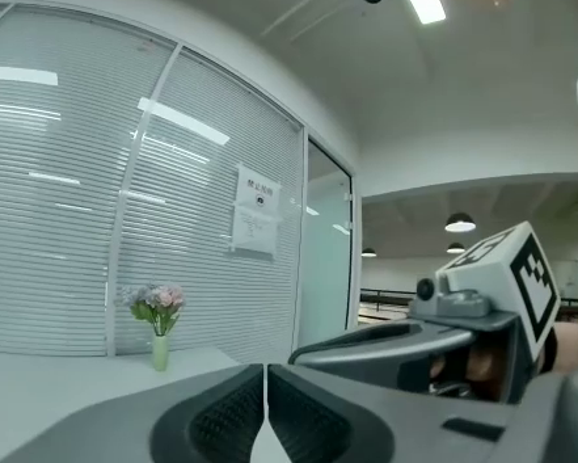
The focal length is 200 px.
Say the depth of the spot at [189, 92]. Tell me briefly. 91.8 cm.
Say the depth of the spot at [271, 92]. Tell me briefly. 142.3 cm.
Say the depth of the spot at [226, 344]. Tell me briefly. 87.4 cm.
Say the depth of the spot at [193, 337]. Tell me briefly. 75.4 cm.
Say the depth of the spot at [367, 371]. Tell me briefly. 8.3 cm.
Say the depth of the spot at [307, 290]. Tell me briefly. 153.0 cm.
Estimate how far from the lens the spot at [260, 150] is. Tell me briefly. 125.4 cm or so.
